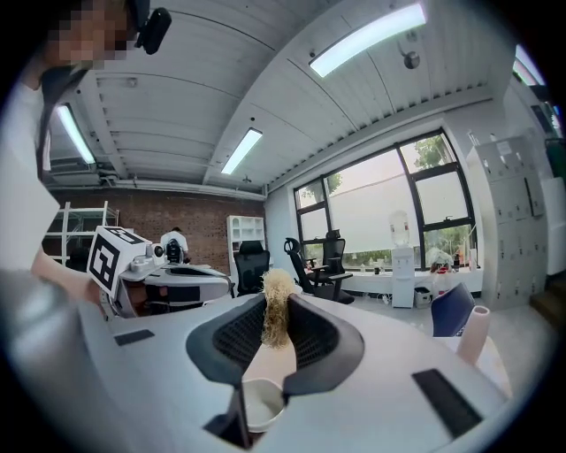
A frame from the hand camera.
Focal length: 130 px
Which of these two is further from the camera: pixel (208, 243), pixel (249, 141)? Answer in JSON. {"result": "pixel (208, 243)"}
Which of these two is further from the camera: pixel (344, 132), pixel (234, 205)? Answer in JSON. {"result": "pixel (234, 205)"}
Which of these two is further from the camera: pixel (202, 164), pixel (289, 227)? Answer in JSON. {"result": "pixel (289, 227)"}
